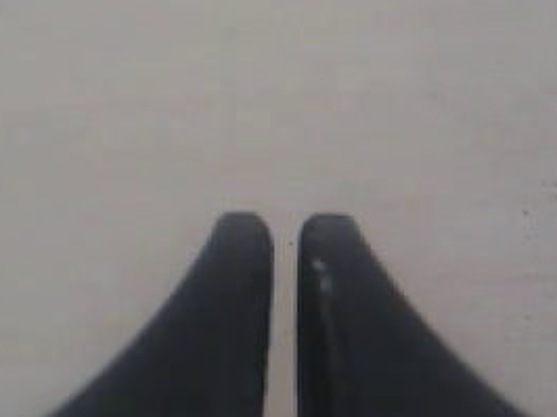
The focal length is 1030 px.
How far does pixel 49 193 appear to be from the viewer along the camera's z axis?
42.4 centimetres

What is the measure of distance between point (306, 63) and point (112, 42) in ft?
0.339

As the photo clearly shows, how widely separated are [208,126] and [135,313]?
0.346 ft

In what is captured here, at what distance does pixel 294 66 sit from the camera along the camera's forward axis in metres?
0.472

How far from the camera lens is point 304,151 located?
16.64 inches

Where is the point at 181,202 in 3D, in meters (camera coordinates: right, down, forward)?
(-0.038, -0.003, 0.409)

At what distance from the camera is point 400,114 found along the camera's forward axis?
0.433 m

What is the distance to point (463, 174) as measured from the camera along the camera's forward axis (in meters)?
0.400

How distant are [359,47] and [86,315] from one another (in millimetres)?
184

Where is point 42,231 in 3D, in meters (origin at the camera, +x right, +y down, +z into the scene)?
(-0.091, 0.008, 0.408)

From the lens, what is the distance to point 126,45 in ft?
1.649

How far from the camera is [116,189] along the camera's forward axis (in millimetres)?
421

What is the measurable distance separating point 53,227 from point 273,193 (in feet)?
0.283

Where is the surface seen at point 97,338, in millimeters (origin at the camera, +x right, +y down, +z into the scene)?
(-61, 43, 364)

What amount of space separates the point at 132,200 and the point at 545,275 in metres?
0.161

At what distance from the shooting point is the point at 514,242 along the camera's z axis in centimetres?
37.1

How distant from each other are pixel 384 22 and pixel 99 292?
19.7cm

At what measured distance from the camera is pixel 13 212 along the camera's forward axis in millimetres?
418
